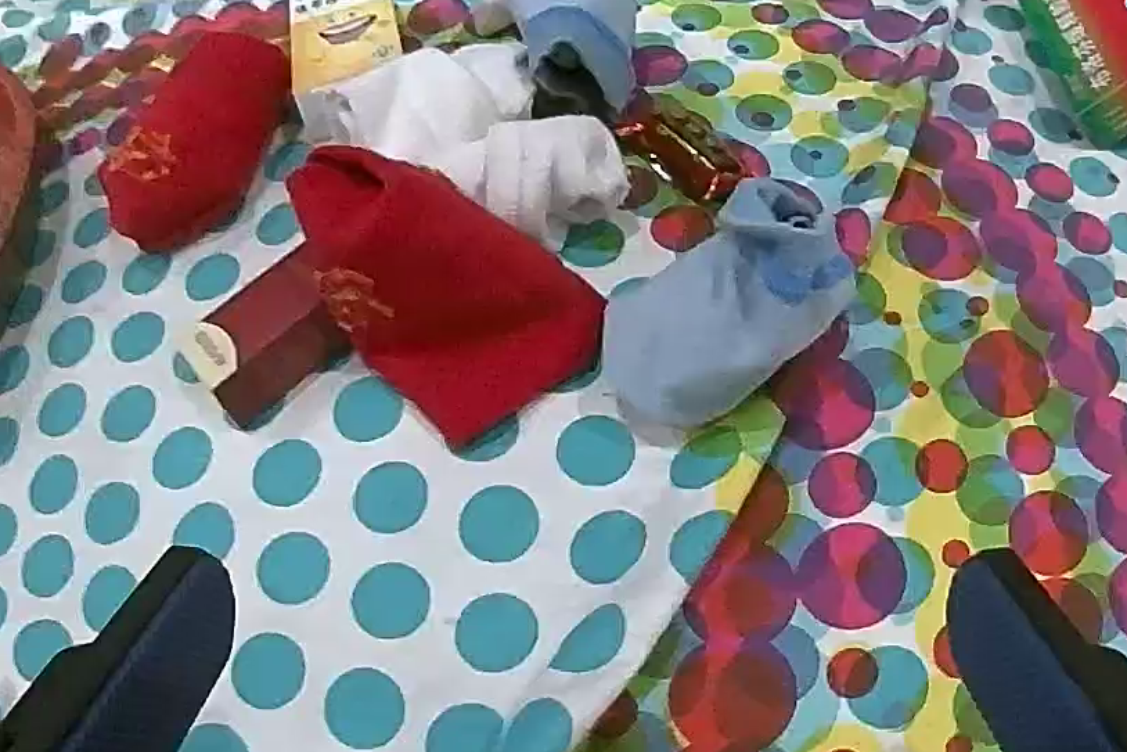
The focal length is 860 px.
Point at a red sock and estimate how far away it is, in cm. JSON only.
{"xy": [452, 302], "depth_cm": 25.8}
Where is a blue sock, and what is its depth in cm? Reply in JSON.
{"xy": [690, 339], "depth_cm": 23.5}
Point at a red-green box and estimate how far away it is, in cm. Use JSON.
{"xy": [1113, 33], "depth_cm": 31.3}
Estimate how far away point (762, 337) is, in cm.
22.5
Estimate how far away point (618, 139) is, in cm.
33.8
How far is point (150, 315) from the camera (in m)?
0.309
